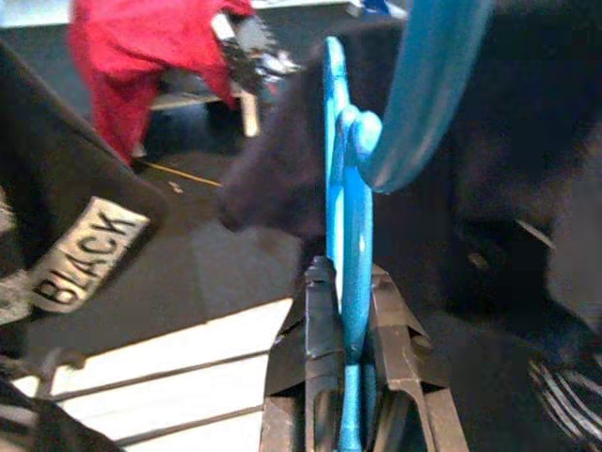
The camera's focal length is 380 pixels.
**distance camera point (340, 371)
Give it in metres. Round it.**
~0.07 m

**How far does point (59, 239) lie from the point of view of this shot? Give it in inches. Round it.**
~13 in

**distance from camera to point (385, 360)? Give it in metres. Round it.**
~0.07 m

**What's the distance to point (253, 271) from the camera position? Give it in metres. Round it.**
~1.04 m

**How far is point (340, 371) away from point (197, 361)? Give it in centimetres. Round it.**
~88 cm

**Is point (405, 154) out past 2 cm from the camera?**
Yes

